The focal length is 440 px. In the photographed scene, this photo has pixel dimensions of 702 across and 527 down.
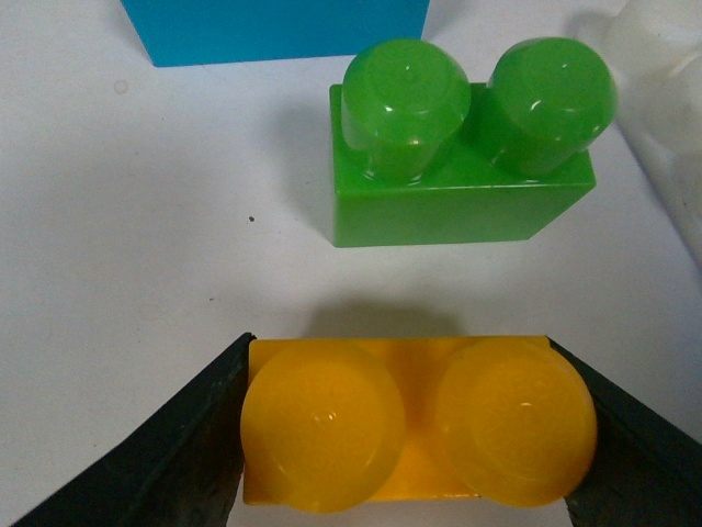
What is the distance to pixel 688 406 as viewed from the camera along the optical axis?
0.126m

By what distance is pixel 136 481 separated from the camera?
0.059 metres

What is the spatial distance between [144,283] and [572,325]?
0.129 m

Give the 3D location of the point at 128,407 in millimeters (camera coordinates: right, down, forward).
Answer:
(-60, 37, 118)

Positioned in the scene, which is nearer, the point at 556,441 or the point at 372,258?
the point at 556,441

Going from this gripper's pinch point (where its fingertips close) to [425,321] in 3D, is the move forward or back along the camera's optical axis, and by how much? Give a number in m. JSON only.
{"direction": "forward", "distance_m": 0.028}

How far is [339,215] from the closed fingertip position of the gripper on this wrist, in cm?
3.7

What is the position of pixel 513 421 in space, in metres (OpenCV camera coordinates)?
(0.025, 0.023, 0.067)

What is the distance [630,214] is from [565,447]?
0.108m

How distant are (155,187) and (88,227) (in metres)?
0.023

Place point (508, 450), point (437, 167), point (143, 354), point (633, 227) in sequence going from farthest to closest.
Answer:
point (633, 227) > point (143, 354) > point (437, 167) > point (508, 450)

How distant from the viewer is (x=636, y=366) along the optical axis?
12.9cm

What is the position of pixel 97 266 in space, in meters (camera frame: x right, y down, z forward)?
(-0.076, -0.001, 0.130)

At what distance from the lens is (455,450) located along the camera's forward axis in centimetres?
6.9

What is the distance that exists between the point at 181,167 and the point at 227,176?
0.015m

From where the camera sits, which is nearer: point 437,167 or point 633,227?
point 437,167

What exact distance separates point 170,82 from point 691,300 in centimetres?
18.6

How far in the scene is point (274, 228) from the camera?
0.447ft

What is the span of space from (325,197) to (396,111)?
5.9cm

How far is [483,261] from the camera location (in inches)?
5.36

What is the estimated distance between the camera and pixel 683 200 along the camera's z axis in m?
0.140

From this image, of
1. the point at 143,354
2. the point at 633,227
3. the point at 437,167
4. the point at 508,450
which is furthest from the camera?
the point at 633,227

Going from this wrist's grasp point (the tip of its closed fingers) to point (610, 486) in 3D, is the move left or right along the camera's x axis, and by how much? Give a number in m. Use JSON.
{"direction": "right", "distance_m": 0.034}

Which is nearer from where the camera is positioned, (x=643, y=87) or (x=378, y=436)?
(x=378, y=436)

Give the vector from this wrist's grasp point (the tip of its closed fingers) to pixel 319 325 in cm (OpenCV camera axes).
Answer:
(-1.9, -0.2, 2.6)

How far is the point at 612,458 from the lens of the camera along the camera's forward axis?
72 mm

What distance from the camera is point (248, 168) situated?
0.142 meters
